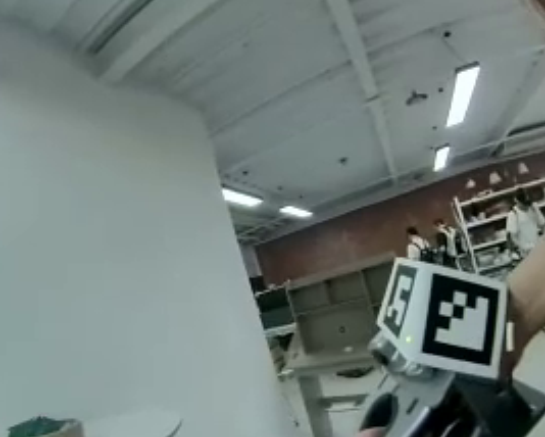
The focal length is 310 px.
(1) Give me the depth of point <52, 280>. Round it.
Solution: 1.0 metres
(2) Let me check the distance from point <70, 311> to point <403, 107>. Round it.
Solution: 3.6 metres
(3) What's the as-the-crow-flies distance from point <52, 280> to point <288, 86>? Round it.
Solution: 2.3 metres
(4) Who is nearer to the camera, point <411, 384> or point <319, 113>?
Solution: Point <411, 384>
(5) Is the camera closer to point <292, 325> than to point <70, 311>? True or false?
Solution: False
